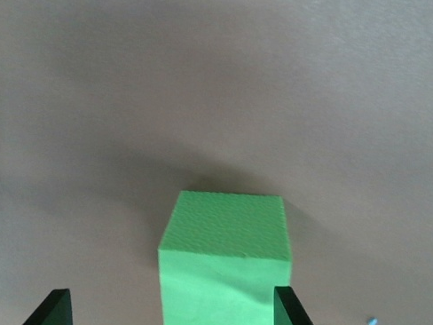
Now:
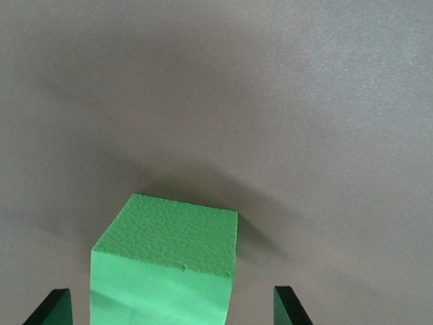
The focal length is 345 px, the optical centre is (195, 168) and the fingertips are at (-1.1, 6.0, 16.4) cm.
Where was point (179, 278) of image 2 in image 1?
[241, 266]
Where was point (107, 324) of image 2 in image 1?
[179, 312]
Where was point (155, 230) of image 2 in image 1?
[210, 223]
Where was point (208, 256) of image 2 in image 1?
[263, 242]
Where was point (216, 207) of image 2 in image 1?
[261, 194]
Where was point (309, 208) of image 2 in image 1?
[348, 187]
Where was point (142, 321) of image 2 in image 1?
[210, 306]
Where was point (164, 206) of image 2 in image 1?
[212, 199]
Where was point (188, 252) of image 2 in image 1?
[245, 241]
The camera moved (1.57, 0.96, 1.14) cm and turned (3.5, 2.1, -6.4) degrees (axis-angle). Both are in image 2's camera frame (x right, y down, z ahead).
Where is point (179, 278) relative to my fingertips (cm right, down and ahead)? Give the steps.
Same point in image 1: (241, 266)
Lens distortion: small
Without the rotation = (241, 266) rotated by (-3.5, -2.1, 6.4) degrees = (216, 293)
Parallax in x = 216 - 179 = 37 px
Pixels from centre = 216 - 195 = 21 px
Depth = (focal length * move right - pixels from centre * move ahead) / parallax = (345 * 1.57 - 21 * 1.14) / 37 = (541.65 - 23.94) / 37 = 517.71 / 37 = 14.0 cm
Right of the camera = (x - centre x) * depth / focal length = (179 - 195) * 14.0 / 345 = -0.6 cm
Down from the camera = (y - centre y) * depth / focal length = (278 - 168) * 14.0 / 345 = 4.5 cm
Offset = (right, down, depth) - fingertips = (-0.6, 4.5, 14.0) - (-1.1, 6.0, 16.4) = (0.5, -1.5, -2.4) cm
Between the fingers? maybe
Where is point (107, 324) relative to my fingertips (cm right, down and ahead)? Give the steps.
Same point in image 1: (179, 312)
Lens distortion: small
Without the rotation = (179, 312) rotated by (-3.5, -2.1, 6.4) degrees = (148, 334)
Parallax in x = 148 - 107 = 41 px
Pixels from centre = 148 - 195 = -47 px
Depth = (focal length * move right - pixels from centre * move ahead) / parallax = (345 * 1.57 - (-47) * 1.14) / 41 = (541.65 - (-53.58)) / 41 = 595.23 / 41 = 14.5 cm
Right of the camera = (x - centre x) * depth / focal length = (107 - 195) * 14.5 / 345 = -3.7 cm
Down from the camera = (y - centre y) * depth / focal length = (324 - 168) * 14.5 / 345 = 6.6 cm
Offset = (right, down, depth) - fingertips = (-3.7, 6.6, 14.5) - (-1.1, 6.0, 16.4) = (-2.6, 0.6, -1.9) cm
Between the fingers? maybe
